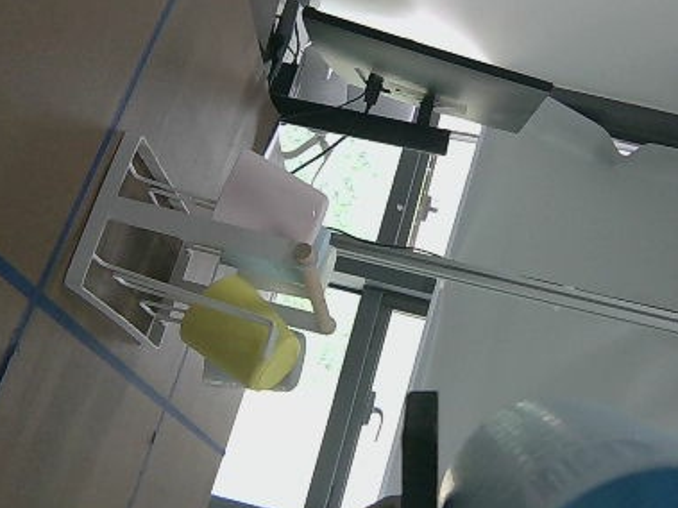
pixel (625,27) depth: 8.5 feet
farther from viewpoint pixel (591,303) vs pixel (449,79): pixel (591,303)
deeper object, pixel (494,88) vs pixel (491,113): pixel (491,113)
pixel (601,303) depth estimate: 4.6 feet
